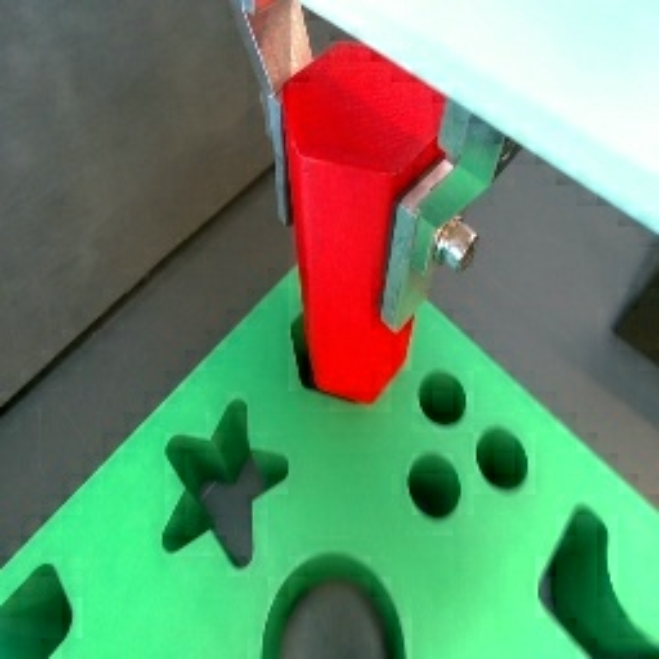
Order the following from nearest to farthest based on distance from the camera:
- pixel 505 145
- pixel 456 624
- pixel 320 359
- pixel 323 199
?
pixel 505 145 < pixel 323 199 < pixel 456 624 < pixel 320 359

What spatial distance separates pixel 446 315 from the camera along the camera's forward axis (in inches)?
10.41

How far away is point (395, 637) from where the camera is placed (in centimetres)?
16.0

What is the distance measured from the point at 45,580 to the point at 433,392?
18.5 cm

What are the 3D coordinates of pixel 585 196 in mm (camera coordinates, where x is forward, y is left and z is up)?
(304, -201, 78)

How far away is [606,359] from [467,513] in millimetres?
148

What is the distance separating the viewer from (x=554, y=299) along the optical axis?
0.27 metres

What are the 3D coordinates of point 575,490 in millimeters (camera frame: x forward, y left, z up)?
(166, -105, -49)

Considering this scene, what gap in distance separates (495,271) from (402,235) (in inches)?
7.38

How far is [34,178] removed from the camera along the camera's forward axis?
0.24 meters

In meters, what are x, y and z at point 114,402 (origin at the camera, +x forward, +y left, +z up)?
(0.248, 0.128, -0.033)

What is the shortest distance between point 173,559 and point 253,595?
1.37 inches

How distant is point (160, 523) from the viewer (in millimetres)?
168

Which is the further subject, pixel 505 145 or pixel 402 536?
pixel 402 536

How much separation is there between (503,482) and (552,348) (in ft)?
0.30

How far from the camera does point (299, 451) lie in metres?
0.18

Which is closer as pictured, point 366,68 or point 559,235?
point 366,68

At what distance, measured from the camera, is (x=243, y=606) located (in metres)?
0.15

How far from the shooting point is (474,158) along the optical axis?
98 mm

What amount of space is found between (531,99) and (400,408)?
130mm

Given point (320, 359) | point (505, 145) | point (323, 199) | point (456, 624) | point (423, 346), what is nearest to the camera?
point (505, 145)

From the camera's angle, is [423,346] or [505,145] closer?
[505,145]

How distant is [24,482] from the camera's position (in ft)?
0.75
